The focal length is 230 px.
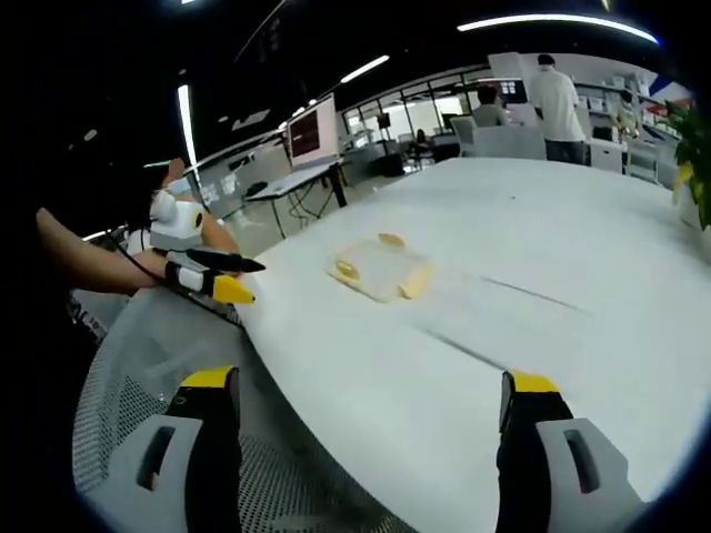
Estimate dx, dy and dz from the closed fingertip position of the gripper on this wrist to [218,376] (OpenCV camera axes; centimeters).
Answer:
(-7.4, -0.9, -4.8)

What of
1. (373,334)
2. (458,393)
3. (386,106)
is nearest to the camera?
(458,393)

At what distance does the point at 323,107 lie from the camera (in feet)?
2.209

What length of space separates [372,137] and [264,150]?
96.34 inches

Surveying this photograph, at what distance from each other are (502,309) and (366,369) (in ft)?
0.529

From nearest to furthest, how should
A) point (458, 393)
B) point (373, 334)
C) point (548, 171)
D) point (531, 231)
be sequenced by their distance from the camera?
point (458, 393) → point (373, 334) → point (531, 231) → point (548, 171)

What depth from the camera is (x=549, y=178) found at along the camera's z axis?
1.745ft

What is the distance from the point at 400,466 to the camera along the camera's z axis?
129 millimetres

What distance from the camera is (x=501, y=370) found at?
0.170 m

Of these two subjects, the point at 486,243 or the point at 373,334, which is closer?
the point at 373,334

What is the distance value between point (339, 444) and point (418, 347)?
0.402 ft

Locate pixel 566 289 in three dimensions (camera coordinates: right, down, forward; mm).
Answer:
(246, 23, 207)

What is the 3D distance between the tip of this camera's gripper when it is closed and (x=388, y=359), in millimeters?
103

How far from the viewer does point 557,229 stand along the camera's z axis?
1.013ft

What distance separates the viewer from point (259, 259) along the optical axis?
593 mm

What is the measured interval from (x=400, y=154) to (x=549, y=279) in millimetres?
5042

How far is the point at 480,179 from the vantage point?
25.73 inches

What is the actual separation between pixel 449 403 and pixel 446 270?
194mm

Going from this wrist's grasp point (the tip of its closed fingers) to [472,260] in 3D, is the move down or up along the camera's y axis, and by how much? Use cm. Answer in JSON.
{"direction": "up", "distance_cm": 7.0}

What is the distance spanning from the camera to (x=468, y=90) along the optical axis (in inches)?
141.84

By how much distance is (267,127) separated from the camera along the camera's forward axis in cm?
436.6

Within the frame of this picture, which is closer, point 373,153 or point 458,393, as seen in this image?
point 458,393

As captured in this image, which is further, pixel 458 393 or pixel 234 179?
pixel 234 179

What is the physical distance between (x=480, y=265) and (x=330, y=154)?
0.648 meters

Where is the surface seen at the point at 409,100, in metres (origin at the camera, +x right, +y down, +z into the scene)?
(1.037, -3.833, 4.242)

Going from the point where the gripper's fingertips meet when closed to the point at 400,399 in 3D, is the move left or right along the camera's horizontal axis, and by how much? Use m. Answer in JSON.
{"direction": "right", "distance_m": 0.021}

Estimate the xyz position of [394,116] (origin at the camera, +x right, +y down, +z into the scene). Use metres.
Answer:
(0.711, -3.483, 4.470)
